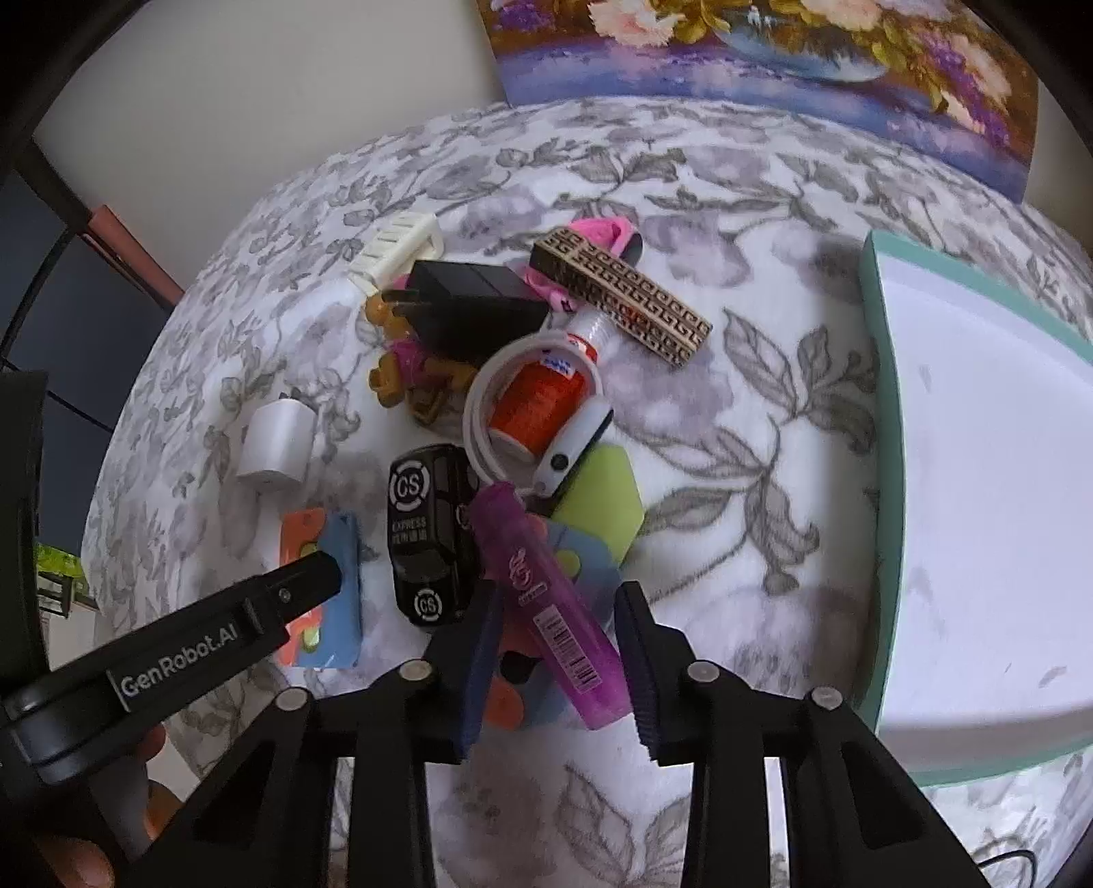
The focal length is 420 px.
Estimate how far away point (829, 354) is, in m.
0.151
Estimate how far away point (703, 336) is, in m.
0.154
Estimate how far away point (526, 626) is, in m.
0.121
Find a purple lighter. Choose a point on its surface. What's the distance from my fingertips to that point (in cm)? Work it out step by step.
Where the fingertips would meet: at (557, 597), depth ≈ 12.9 cm
Purple lighter: at (578, 651), depth ≈ 11.3 cm
Ahead = object depth − fingertip depth = 11.3 − 12.9 = -1.6 cm
Right of the fingertips ≈ 0.6 cm
Down from the fingertips ≈ 1.2 cm
Total distance = √(ahead² + right² + down²) = √((-1.6)² + 0.6² + 1.2²) = 2.1 cm
